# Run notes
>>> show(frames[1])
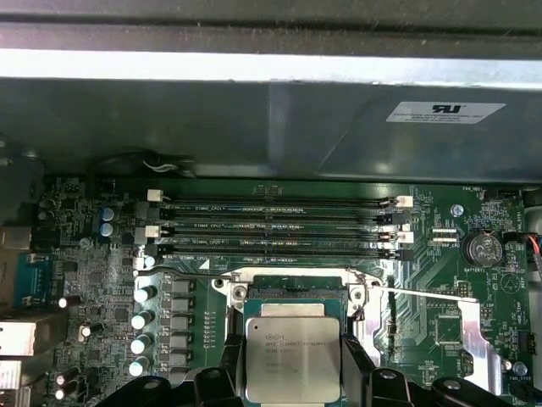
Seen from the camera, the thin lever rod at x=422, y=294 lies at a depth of 20.2 centimeters.
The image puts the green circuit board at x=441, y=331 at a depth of 20.1 centimeters.
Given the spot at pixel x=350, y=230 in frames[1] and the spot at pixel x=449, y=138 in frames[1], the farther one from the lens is the spot at pixel x=350, y=230 in frames[1].
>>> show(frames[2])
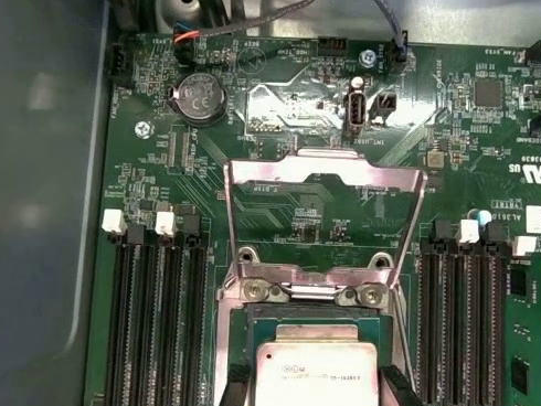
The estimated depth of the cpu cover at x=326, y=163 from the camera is 12.7 centimeters.
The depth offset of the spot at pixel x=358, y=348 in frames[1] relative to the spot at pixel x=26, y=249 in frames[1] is -5.4 centimeters.
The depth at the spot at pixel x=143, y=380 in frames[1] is 10.0 centimeters.
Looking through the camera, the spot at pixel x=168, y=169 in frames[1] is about 19.2 centimeters away.
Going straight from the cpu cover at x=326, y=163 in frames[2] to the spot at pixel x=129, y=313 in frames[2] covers 10.7 centimeters.
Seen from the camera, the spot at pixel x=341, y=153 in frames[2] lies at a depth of 12.4 centimeters.
